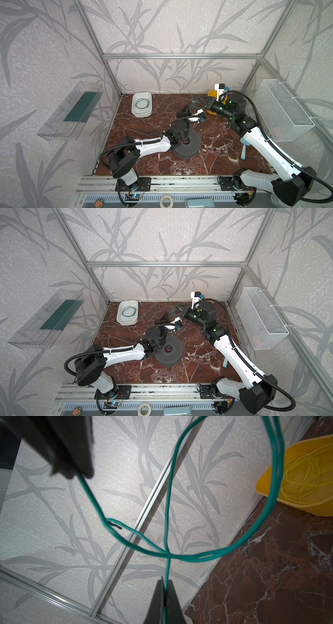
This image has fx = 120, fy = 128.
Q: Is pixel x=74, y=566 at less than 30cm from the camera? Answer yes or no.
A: No
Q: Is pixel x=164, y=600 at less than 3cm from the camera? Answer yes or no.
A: No
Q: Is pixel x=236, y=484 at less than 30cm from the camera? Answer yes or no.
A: No
